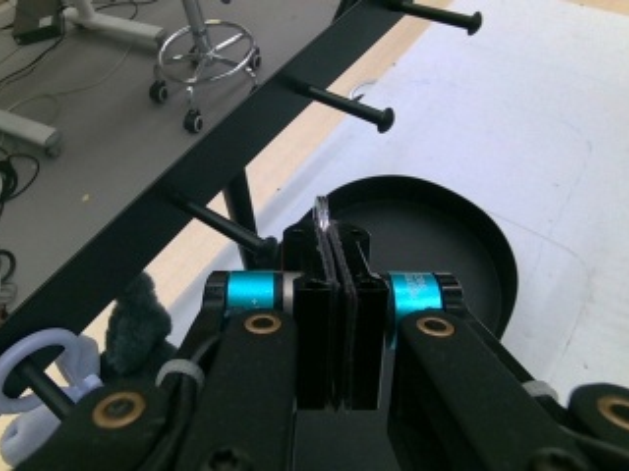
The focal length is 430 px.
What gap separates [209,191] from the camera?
150 millimetres

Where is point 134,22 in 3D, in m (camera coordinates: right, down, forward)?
(-0.692, -0.821, 1.583)

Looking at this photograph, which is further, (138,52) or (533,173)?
(138,52)

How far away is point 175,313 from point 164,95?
1.267 m

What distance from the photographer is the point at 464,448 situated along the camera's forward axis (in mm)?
52

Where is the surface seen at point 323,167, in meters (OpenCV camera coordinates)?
(0.007, -0.061, 0.386)

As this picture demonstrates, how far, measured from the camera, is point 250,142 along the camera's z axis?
158 millimetres

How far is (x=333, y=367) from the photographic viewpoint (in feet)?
0.279

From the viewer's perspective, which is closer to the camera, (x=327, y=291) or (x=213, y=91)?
(x=327, y=291)

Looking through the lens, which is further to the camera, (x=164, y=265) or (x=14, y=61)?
(x=14, y=61)

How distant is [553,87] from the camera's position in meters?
0.429

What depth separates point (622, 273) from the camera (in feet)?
1.052

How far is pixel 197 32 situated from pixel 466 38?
102.5cm

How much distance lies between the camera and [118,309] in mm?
162

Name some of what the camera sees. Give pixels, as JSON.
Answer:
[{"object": "thin metal ring", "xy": [321, 214]}]

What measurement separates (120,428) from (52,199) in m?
1.409

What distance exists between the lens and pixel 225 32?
152.0 cm

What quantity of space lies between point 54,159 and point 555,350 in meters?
1.458
